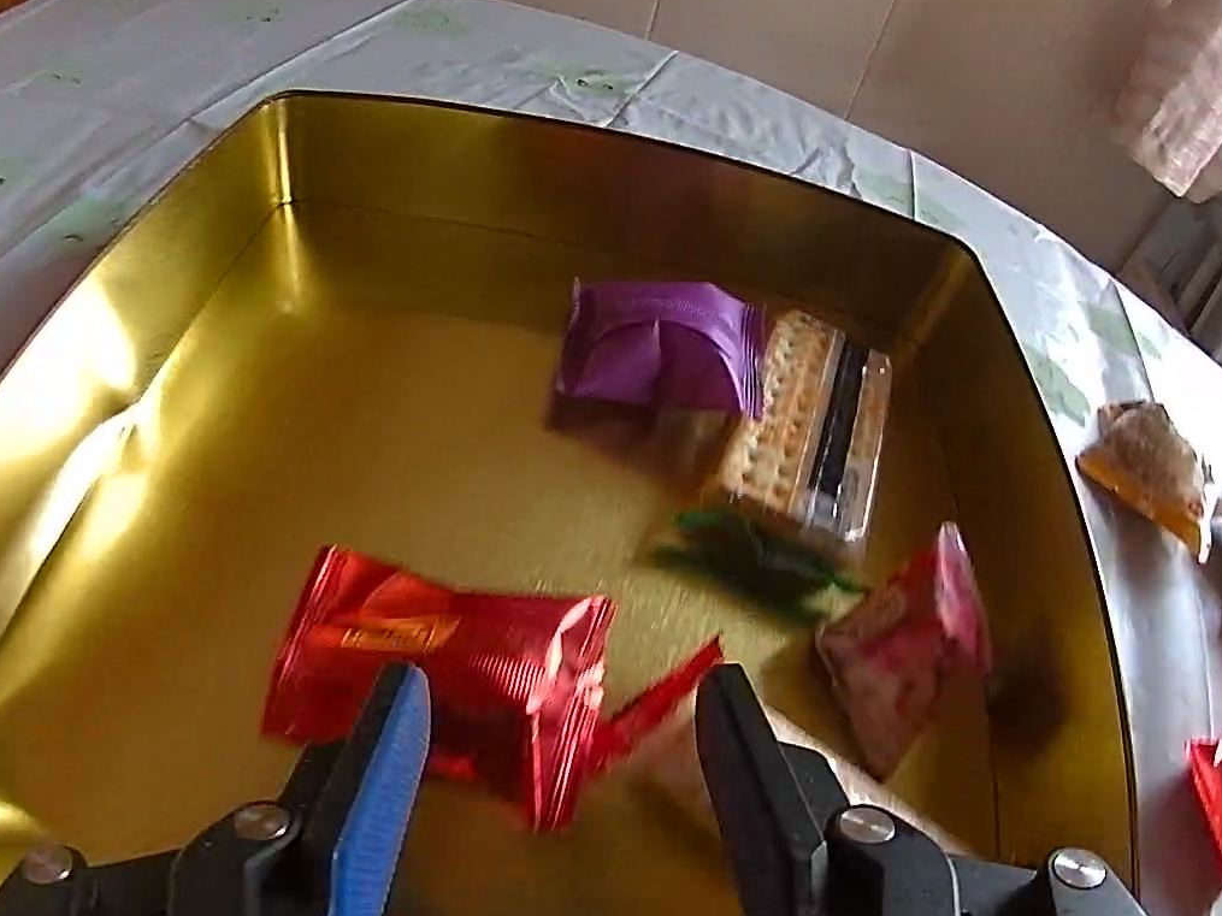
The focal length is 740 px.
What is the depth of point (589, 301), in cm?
23.0
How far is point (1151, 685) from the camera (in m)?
0.20
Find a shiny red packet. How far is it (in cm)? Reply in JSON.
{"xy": [514, 665], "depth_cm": 14.9}
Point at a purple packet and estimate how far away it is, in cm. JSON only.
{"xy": [648, 344], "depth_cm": 21.5}
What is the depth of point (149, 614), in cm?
16.5
